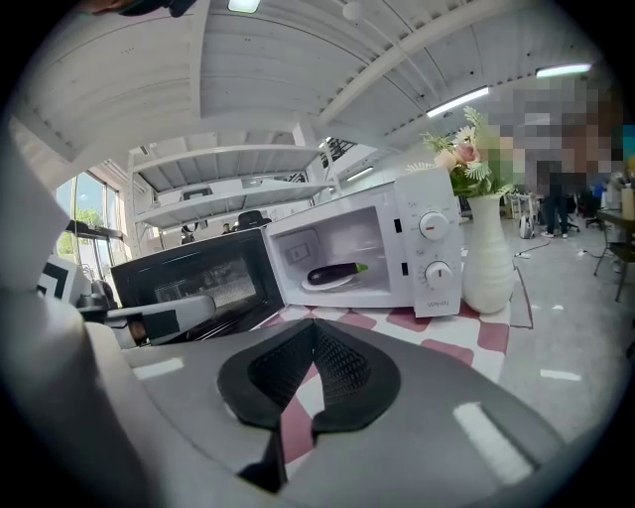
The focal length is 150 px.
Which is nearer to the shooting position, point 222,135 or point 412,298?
point 412,298

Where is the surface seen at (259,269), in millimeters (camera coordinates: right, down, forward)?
(-148, 57, 379)

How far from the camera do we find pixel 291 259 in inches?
19.32

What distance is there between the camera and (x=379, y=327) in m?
0.253

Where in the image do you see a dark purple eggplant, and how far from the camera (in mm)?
(335, 272), 377 mm

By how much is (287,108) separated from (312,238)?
8.240 ft

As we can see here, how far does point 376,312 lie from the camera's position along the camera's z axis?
0.987 ft

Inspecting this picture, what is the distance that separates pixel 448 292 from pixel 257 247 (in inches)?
16.34

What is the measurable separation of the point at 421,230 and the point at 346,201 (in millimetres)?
138

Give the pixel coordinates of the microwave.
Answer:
(426, 248)

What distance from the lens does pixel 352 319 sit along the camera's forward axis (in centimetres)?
30.1

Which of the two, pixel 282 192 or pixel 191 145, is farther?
pixel 191 145

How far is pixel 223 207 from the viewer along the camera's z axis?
1.339 metres

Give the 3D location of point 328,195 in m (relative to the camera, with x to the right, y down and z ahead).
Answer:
(0.180, -0.707, 1.998)

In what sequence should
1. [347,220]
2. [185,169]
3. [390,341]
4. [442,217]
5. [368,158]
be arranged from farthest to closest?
[368,158] > [185,169] > [347,220] > [442,217] > [390,341]

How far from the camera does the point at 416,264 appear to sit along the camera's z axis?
0.212m

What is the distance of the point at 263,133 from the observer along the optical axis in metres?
3.103

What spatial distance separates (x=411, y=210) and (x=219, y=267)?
385 millimetres

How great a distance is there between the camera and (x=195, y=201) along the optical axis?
0.966 meters
